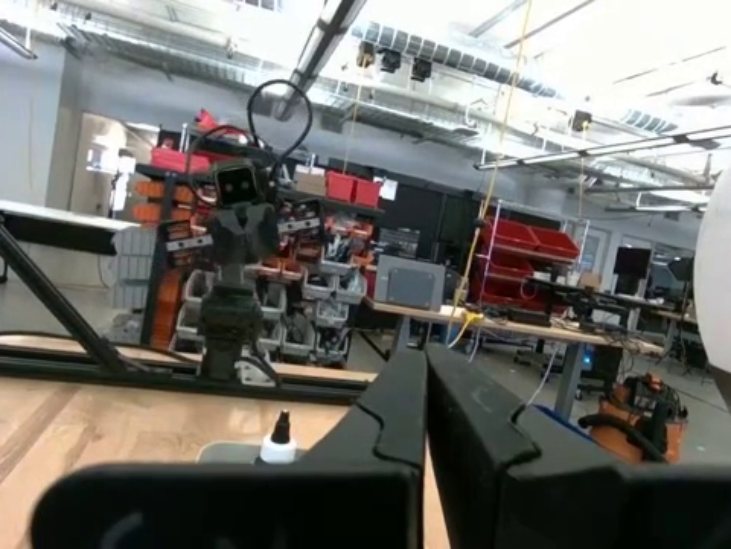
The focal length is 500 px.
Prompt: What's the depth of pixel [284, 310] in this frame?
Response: Maybe 2.31 metres.

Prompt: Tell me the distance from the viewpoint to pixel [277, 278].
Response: Roughly 2.27 metres.

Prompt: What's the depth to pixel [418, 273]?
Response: 2.40 metres.

